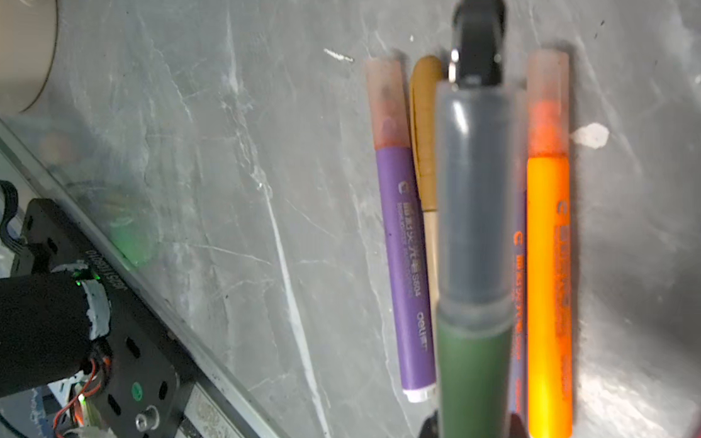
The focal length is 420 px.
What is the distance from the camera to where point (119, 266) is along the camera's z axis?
334mm

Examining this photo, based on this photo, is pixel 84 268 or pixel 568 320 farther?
pixel 84 268

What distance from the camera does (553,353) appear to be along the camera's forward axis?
0.14m

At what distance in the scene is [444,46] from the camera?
172mm

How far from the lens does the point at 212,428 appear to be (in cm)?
27.5

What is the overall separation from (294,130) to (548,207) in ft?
0.46

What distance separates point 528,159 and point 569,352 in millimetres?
64

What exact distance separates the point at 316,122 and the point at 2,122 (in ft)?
1.12

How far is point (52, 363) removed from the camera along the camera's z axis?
30.2 centimetres

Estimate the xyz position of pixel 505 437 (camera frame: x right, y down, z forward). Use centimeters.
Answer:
(2.5, 3.3, 6.6)

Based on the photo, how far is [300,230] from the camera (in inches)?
9.02

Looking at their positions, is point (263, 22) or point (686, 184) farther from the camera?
point (263, 22)

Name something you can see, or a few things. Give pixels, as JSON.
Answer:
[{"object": "uncapped green pen", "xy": [474, 354]}]

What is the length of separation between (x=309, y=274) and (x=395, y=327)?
63 millimetres

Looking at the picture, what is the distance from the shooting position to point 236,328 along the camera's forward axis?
26.3cm

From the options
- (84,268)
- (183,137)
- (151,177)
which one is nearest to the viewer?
(183,137)

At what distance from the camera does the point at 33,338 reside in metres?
0.29

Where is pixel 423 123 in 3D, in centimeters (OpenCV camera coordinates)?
(3.0, -3.6, 16.7)
